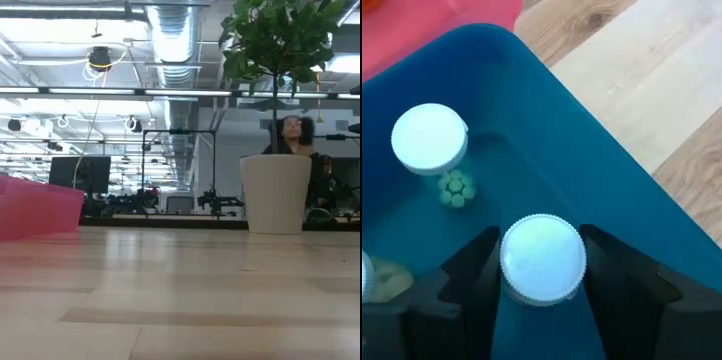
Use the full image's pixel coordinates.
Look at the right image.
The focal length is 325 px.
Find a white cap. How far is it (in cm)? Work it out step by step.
Position in the image: (516, 275)
Opposite edges: (543, 214), (543, 306)
Span in pixels = 306 - 214 = 92 px
Actual span ≈ 2.5 cm
Depth = focal length × actual span / span in pixels = 325 × 2.5 / 92 = 8.8 cm
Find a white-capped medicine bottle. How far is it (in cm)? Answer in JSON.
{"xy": [543, 257], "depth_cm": 8.9}
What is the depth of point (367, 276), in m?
0.100
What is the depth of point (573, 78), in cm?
19.8
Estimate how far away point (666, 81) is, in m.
0.197
